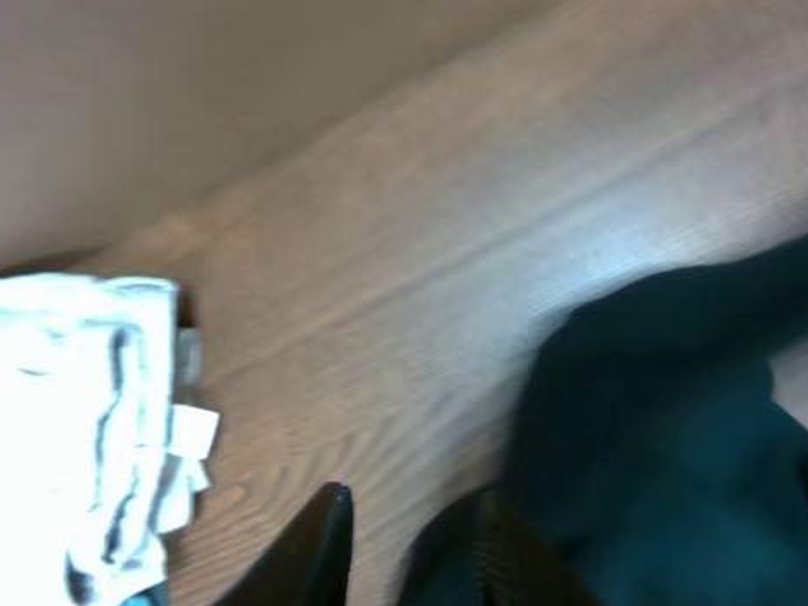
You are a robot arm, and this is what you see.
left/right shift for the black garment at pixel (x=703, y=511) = 16.9 centimetres right
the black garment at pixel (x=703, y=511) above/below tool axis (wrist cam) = 18.0 centimetres down
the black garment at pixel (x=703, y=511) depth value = 33.2 centimetres
